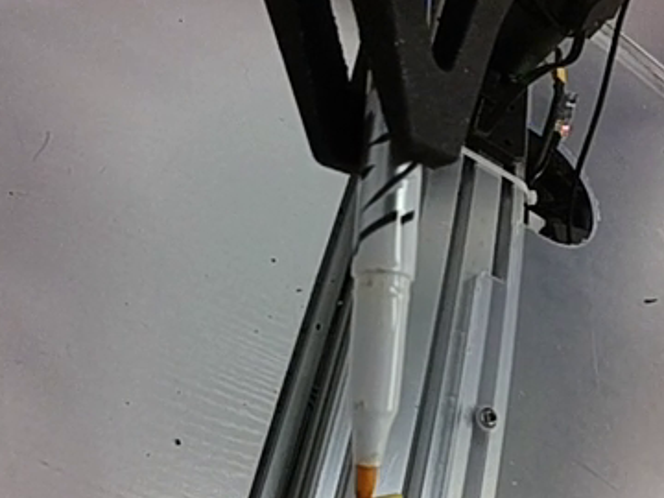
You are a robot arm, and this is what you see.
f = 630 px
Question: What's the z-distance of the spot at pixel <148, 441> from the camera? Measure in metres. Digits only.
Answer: 0.233

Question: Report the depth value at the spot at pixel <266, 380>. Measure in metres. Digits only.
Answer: 0.268

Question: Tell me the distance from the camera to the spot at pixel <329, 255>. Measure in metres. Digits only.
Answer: 0.316

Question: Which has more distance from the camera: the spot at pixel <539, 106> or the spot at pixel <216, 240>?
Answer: spot at pixel <539, 106>

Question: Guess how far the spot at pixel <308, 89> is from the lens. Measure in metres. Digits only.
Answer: 0.100

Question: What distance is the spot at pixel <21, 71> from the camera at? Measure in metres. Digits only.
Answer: 0.289

